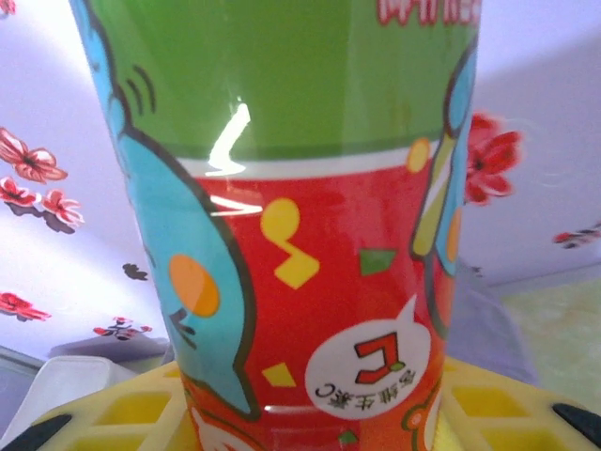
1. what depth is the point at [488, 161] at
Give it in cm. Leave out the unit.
35.0
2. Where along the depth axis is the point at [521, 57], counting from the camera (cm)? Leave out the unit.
27.6
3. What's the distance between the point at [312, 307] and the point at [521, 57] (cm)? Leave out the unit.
31.1
